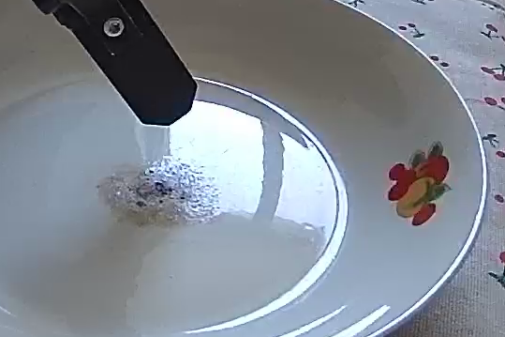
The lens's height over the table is 133mm.
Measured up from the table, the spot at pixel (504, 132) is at 0mm.
